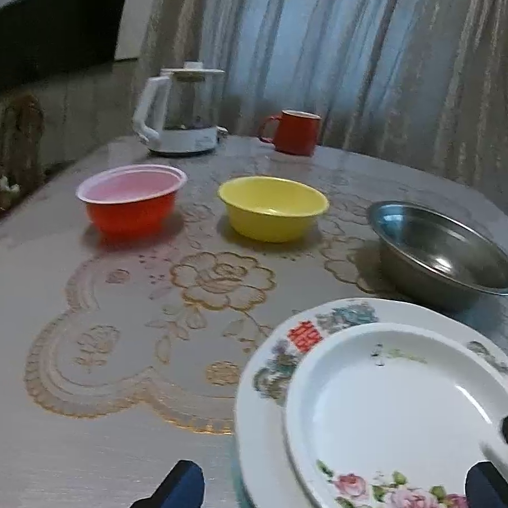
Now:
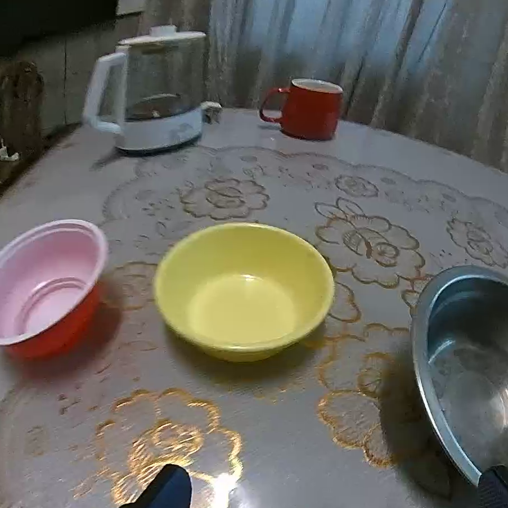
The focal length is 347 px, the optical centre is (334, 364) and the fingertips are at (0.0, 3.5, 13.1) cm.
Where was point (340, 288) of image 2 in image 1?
[329, 221]
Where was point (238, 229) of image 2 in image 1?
[264, 180]
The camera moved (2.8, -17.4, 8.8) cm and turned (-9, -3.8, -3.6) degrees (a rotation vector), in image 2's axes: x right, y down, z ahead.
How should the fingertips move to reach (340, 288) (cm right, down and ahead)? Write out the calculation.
Same point in image 1: (329, 221)
Lens distortion: too large to triangulate
Estimated depth ≈ 28.3 cm
Right of the camera = (x - centre x) × depth / focal length = (340 - 334) × 28.3 / 347 = 0.5 cm
Down from the camera = (y - centre y) × depth / focal length = (288 - 364) × 28.3 / 347 = -6.2 cm
Offset = (right, down, depth) - fingertips = (0.5, -6.2, 28.3) - (0.0, 3.5, 13.1) = (0.5, -9.7, 15.2) cm
Between the fingers? no
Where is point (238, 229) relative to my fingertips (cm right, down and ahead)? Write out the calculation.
Same point in image 1: (264, 180)
Lens distortion: too large to triangulate
Estimated depth ≈ 23.6 cm
Right of the camera ≈ -7.1 cm
Down from the camera ≈ -10.0 cm
Offset = (right, down, depth) - fingertips = (-7.1, -10.0, 23.6) - (0.0, 3.5, 13.1) = (-7.1, -13.5, 10.5) cm
Between the fingers? no
